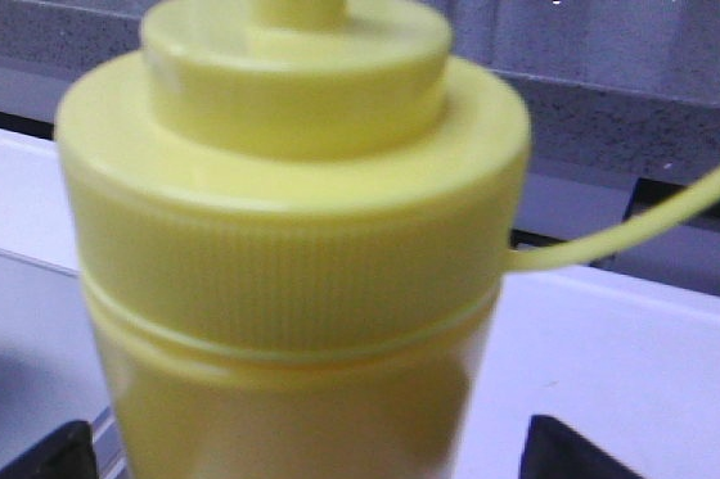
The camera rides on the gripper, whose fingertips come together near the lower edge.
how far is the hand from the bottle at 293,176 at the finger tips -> 2.5 inches
